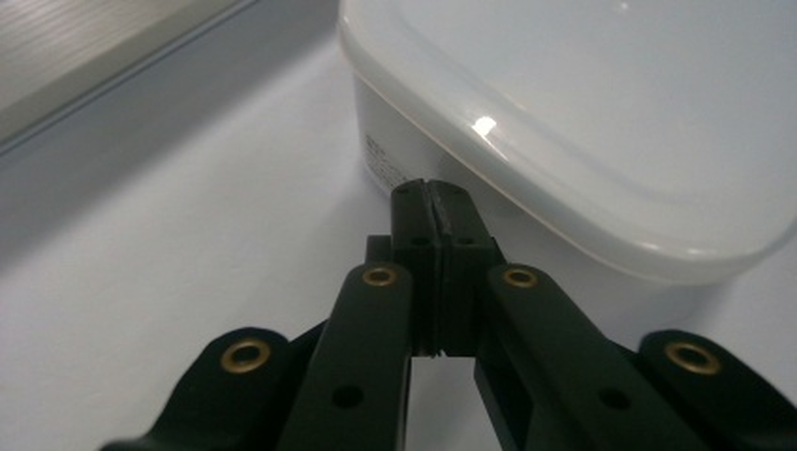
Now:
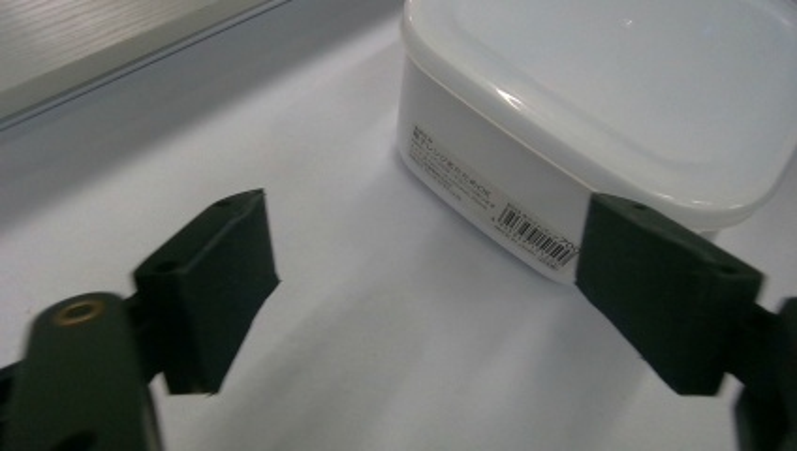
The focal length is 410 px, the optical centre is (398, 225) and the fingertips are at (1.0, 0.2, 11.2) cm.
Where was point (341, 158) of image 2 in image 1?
[308, 177]
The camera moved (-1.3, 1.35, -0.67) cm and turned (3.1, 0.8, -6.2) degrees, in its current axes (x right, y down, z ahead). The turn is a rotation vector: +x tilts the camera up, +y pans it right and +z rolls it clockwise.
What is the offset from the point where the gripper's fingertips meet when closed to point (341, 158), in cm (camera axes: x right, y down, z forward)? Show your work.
Match in image 1: (308, 177)
Lens distortion: small
Corrected for the turn = (308, 177) rotated by (-3.1, -0.8, 6.2) degrees = (307, 190)
Disparity in x = 307 - 341 = -34 px
Pixels from centre = 307 - 398 = -91 px
Depth = (focal length × move right - pixels from centre × move ahead) / disparity = (410 × (-1.3) - (-91) × (-0.67)) / (-34) = (-533 - 60.97) / (-34) = -593.97 / (-34) = 17.5 cm
Right of the camera = (x - centre x) × depth / focal length = (341 - 398) × 17.5 / 410 = -2.4 cm
Down from the camera = (y - centre y) × depth / focal length = (158 - 225) × 17.5 / 410 = -2.9 cm
Offset = (right, down, depth) - fingertips = (-2.4, -2.9, 17.5) - (1.0, 0.2, 11.2) = (-3.4, -3.1, 6.3) cm
Between the fingers? no
